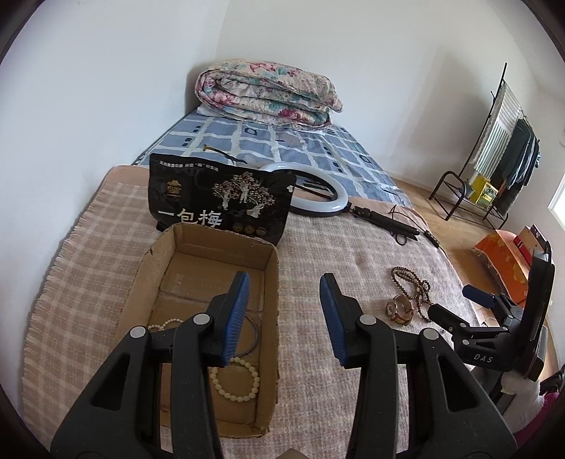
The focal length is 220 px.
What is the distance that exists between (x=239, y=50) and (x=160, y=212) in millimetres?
1364

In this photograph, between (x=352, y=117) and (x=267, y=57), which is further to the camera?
(x=352, y=117)

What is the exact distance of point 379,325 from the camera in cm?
7.2

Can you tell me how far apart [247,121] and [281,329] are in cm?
97.0

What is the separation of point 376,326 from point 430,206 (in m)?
2.074

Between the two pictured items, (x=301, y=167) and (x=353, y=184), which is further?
(x=353, y=184)

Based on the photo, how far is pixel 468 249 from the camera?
1.313m

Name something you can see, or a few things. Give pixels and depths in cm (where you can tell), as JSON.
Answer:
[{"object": "brown bead necklace", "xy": [413, 282]}, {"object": "black snack bag", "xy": [222, 198], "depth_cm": 33.1}, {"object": "clothes rack", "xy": [494, 159]}, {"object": "open cardboard box", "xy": [272, 282], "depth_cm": 28.7}, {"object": "folded floral quilt", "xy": [268, 92], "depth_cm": 91.8}, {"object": "red-strapped watch", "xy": [399, 311], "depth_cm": 34.5}]

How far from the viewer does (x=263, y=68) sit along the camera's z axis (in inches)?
32.71

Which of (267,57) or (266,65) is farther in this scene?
(267,57)

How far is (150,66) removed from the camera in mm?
431

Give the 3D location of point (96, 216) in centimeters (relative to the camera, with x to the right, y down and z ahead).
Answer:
(-37.3, -1.2, 31.6)

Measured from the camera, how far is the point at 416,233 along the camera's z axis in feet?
1.741

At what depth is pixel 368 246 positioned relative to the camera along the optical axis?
0.467 metres

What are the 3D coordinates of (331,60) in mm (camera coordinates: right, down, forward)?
(333, -1126, 1186)

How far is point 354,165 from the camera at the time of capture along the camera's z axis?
907 millimetres

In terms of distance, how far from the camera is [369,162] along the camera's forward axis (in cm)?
101.7

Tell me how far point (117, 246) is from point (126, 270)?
5.9 cm
